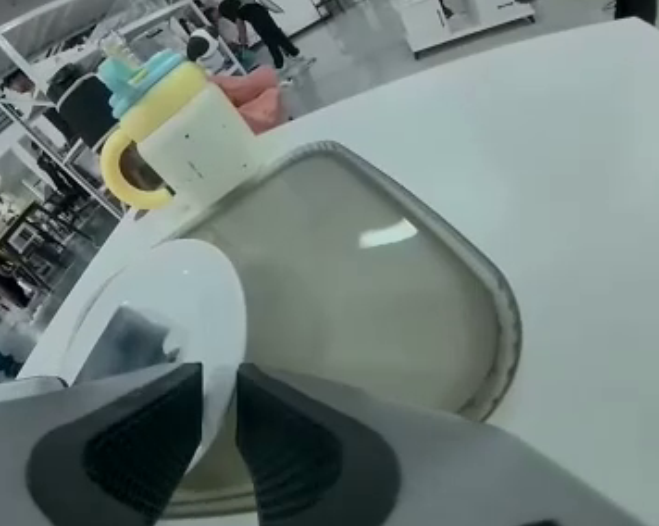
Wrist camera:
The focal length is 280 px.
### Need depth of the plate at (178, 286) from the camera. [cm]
Approx. 13.6 centimeters.

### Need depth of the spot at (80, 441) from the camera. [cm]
Approx. 4.2 centimeters.

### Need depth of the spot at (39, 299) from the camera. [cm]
Approx. 185.8 centimeters.

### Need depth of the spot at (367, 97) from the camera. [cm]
Approx. 28.9 centimeters.

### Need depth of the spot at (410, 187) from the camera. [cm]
Approx. 18.8 centimeters.

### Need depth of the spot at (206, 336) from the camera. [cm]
Approx. 12.5 centimeters.

